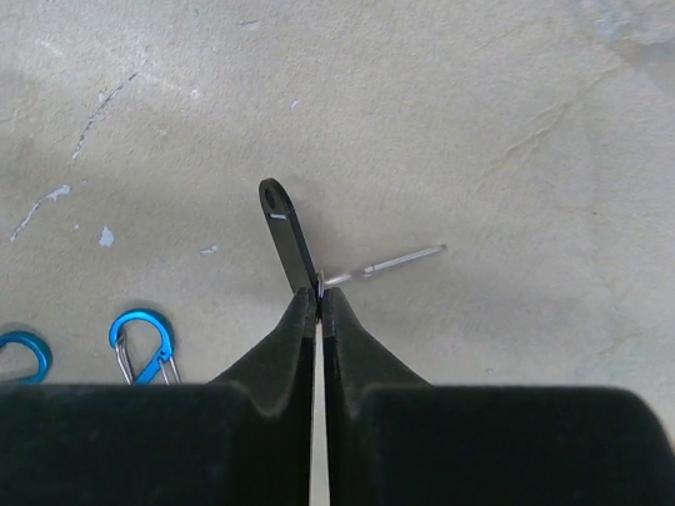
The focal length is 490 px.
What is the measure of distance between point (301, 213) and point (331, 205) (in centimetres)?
1.1

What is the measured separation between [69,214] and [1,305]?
0.150 feet

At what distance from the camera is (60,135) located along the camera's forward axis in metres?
0.162

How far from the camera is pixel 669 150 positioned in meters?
0.174

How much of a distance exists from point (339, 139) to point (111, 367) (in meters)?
0.122

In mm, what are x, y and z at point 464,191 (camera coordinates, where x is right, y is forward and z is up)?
(45, 174, 22)

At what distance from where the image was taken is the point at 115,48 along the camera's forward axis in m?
0.155

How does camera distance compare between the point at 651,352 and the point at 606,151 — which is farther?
the point at 651,352

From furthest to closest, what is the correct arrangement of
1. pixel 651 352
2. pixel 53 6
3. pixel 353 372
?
pixel 651 352 > pixel 53 6 > pixel 353 372

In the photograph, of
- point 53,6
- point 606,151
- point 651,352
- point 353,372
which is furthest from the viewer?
point 651,352

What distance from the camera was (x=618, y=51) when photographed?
0.536 feet

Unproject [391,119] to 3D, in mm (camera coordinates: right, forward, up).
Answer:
(18, 166, 45)

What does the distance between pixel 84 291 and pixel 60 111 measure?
0.064 metres

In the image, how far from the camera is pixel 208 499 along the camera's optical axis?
0.101 ft

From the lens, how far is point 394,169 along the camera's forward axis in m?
0.171

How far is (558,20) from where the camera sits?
16.0 centimetres

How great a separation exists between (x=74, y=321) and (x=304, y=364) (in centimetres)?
12.9

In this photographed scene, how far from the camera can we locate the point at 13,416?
0.108 ft

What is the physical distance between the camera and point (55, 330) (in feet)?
0.594

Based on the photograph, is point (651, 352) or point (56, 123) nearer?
point (56, 123)

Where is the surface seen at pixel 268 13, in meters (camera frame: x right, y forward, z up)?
(-0.022, 0.155, 0.077)

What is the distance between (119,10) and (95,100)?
0.097 feet
